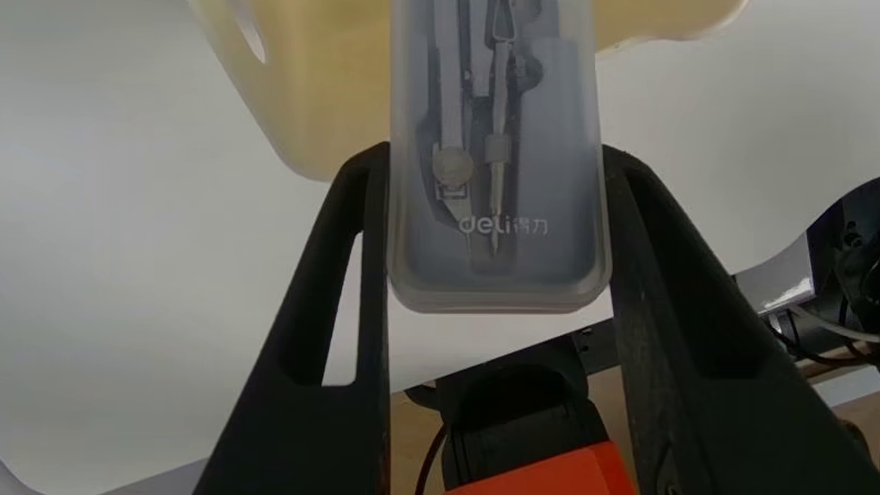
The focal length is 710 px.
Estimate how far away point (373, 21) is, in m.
0.273
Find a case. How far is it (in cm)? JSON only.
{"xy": [492, 9], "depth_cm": 11.9}
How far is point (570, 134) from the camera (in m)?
0.115
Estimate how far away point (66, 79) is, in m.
0.293
